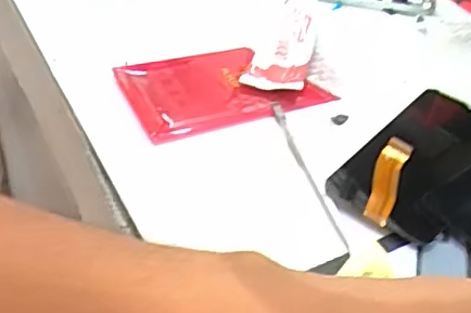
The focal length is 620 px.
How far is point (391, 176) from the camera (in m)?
0.342
